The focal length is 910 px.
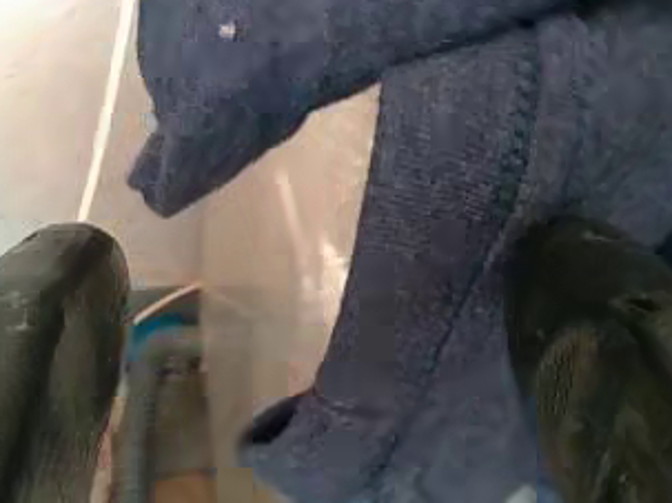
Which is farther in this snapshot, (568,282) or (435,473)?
(435,473)

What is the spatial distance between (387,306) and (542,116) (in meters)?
0.030

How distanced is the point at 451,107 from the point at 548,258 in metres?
0.019

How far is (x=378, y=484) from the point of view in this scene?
0.144 meters

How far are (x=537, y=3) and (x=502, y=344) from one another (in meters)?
0.040

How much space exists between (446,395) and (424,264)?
0.082 feet

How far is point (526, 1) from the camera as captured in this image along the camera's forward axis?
9.6 cm

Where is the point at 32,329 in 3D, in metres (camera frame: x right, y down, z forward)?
(-0.024, 0.006, 0.071)

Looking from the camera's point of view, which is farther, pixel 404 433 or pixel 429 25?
pixel 404 433

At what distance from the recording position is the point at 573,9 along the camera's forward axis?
98 mm

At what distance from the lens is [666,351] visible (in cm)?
7.3

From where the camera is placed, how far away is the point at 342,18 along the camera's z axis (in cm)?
8.9

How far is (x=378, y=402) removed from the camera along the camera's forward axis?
0.412 ft

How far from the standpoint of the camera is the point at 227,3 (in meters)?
0.089

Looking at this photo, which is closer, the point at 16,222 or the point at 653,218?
the point at 653,218

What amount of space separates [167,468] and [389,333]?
2.671 feet

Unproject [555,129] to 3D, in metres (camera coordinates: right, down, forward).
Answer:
(0.023, -0.013, 0.096)

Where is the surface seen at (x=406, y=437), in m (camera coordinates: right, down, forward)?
(0.010, 0.027, 0.132)

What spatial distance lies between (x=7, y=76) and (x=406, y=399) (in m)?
0.754

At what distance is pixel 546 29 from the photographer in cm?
9.7

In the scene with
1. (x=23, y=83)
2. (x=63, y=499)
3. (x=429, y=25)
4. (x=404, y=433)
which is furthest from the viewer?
(x=23, y=83)

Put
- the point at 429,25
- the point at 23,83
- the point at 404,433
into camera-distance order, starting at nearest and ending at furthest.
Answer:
the point at 429,25 < the point at 404,433 < the point at 23,83

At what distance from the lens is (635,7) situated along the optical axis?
0.098m
